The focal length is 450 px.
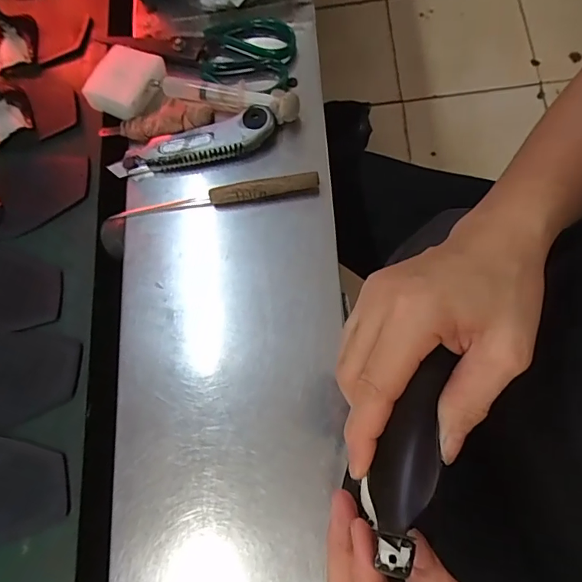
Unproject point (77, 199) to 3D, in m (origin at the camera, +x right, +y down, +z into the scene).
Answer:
(-0.218, -0.094, 0.465)

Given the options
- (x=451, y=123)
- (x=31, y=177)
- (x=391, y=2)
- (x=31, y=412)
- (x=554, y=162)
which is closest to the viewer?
(x=554, y=162)

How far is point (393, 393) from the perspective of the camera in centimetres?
21.3

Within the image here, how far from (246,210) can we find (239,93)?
11.9 cm

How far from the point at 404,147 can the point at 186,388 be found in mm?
1172

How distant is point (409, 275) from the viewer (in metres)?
0.220

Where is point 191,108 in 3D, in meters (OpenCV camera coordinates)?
(-0.095, -0.174, 0.434)

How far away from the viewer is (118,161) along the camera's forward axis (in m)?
0.453

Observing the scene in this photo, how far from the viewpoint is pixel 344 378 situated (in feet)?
0.766

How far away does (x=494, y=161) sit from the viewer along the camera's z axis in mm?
1362

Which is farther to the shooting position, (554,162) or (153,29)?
(153,29)

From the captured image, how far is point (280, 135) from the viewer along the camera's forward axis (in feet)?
1.479

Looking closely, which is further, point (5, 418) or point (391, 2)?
point (391, 2)

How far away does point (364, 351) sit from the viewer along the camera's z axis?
0.735 ft

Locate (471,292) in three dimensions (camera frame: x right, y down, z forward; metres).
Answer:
(0.084, 0.001, 0.210)

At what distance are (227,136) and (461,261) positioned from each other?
28.3 cm

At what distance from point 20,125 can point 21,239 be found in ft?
0.432

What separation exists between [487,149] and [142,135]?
119.6 centimetres

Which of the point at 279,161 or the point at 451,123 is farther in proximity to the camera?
the point at 451,123

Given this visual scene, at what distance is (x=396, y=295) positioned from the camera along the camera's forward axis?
0.213m

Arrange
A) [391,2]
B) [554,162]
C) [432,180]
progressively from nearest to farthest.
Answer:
[554,162] → [432,180] → [391,2]

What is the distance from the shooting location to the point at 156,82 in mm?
461

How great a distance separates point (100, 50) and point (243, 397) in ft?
1.425
